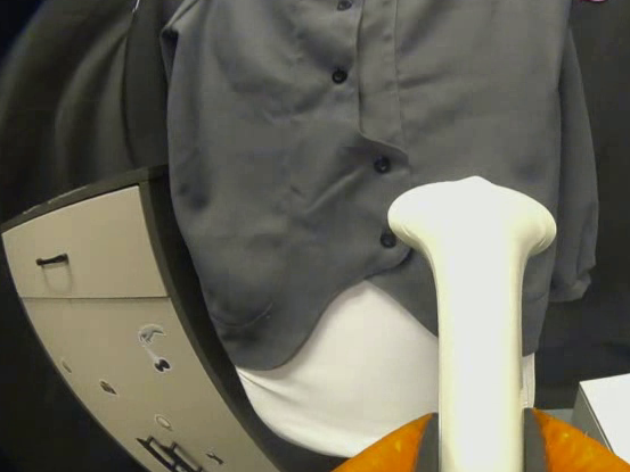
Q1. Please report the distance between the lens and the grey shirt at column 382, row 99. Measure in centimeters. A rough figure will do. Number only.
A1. 31

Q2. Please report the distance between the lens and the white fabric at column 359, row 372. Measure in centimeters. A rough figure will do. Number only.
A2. 38

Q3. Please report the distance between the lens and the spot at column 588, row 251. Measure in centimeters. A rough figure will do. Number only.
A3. 33

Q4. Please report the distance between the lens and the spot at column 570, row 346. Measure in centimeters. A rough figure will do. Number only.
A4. 94

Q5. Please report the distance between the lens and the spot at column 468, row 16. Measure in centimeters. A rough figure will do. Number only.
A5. 27

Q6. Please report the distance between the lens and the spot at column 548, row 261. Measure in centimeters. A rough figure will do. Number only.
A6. 30

